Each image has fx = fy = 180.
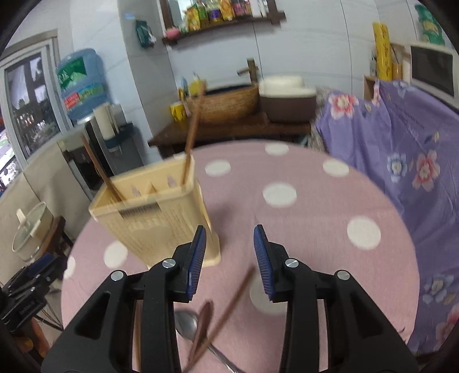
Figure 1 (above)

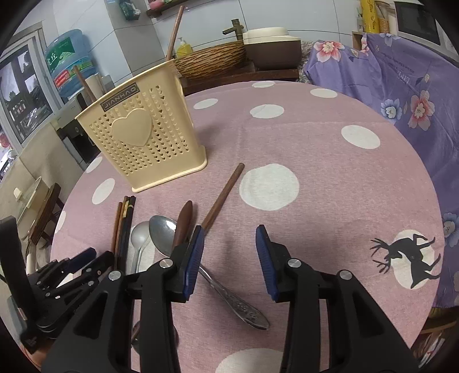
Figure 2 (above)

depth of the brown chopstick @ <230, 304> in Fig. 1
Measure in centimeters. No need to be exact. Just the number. 20
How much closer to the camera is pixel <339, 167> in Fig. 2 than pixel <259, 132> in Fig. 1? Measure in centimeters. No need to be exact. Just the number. 50
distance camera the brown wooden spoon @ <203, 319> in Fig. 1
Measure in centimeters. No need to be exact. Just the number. 18
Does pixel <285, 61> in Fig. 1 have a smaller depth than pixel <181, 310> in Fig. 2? No
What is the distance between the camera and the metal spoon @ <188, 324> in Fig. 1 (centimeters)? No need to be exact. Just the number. 18
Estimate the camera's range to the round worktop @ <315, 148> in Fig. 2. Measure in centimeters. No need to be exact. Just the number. 23
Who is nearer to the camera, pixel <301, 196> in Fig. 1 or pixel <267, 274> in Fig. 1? pixel <267, 274> in Fig. 1
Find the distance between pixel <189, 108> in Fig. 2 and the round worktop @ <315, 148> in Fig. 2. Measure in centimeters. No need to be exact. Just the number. 37
